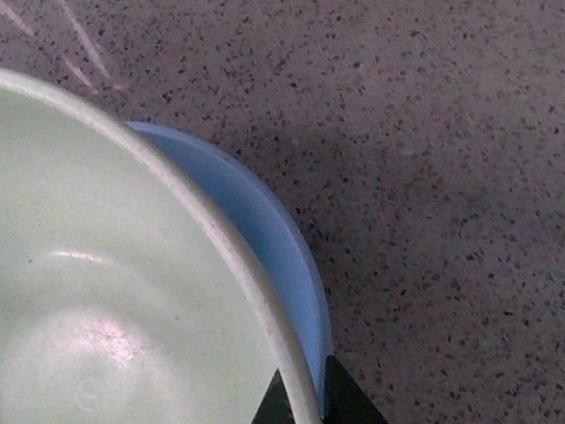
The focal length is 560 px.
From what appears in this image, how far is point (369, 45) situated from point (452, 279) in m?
0.094

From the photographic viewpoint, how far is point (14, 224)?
0.123 metres

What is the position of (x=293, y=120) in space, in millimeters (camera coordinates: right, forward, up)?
(4, 216, 34)

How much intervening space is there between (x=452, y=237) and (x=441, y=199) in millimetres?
14

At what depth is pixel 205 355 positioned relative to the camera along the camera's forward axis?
0.124 m

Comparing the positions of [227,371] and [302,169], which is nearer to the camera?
[227,371]

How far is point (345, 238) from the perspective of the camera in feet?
0.660

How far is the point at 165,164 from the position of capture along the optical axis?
0.074m

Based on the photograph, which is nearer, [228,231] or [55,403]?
[228,231]

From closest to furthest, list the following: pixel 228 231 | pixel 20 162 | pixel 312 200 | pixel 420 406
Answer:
pixel 228 231, pixel 20 162, pixel 420 406, pixel 312 200

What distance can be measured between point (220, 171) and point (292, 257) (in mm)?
30

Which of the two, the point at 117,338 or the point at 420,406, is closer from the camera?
the point at 117,338

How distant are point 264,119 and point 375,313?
0.084 meters

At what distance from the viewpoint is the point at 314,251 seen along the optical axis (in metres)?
0.201

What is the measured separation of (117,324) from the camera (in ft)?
0.430

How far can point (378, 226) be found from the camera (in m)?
0.201

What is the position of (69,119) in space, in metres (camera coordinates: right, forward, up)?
(-0.033, 0.086, 0.014)

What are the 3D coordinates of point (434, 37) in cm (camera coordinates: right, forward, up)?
(5.7, 21.8, 6.5)

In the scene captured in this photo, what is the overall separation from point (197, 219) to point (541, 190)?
15.9 cm

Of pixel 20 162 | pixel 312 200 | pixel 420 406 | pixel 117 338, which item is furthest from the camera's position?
pixel 312 200

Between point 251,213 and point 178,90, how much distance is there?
0.098 m

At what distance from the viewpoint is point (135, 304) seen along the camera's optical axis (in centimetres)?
12.8

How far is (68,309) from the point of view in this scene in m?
0.133
